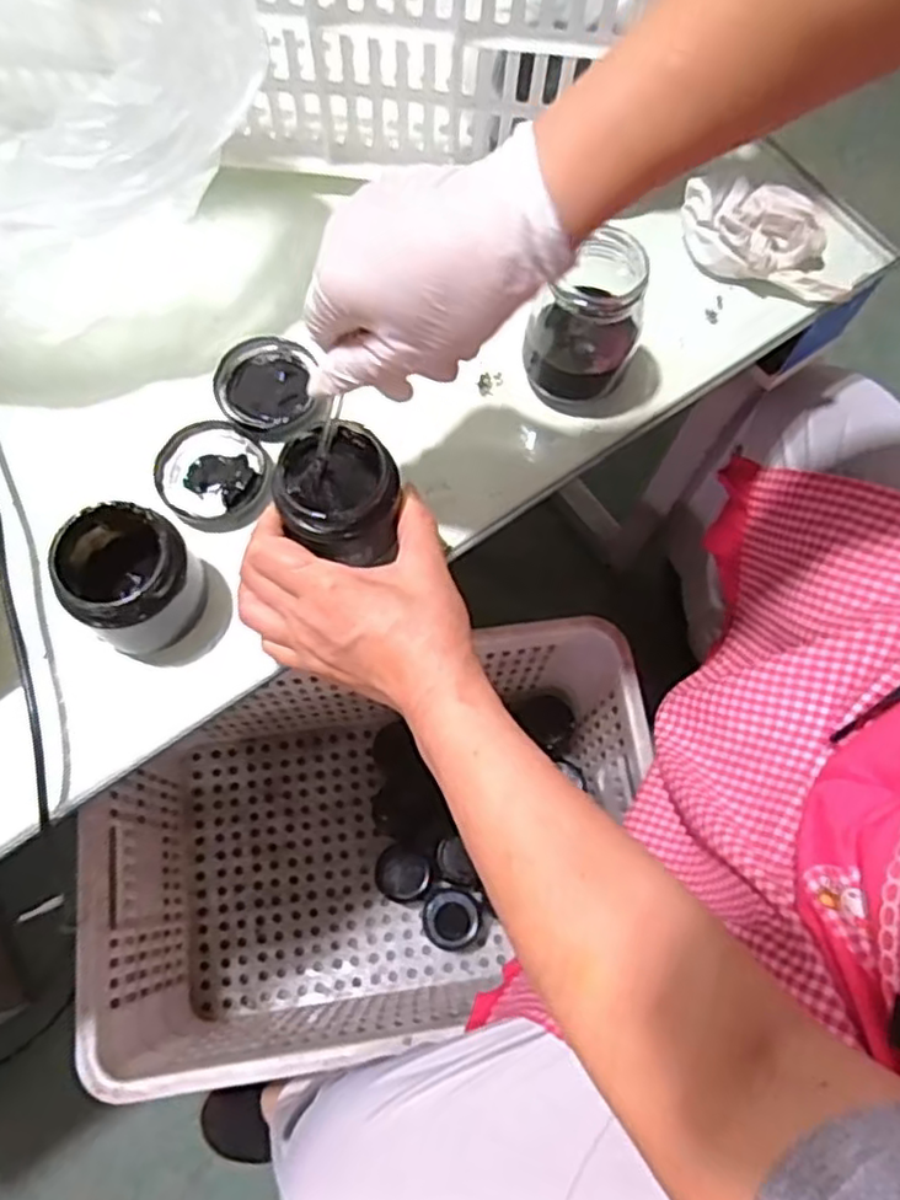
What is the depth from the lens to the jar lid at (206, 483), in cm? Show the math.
Edges: (153, 476), (271, 476)
Actual size across the view: about 7.0 cm
Size in the image = 271 - 153 = 118 px
Focal length: about 810 px
Distance from the camera = focal length * actual size / size in the image = 810 * 7.0 / 118 = 48.1 cm
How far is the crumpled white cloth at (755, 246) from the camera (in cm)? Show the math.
Edges: (684, 244), (851, 288)
Actual size across the view: about 11.3 cm
Size in the image = sqrt((851 - 684)^2 + (288 - 244)^2) = 173 px
Distance from the camera = focal length * actual size / size in the image = 810 * 11.3 / 173 = 52.9 cm
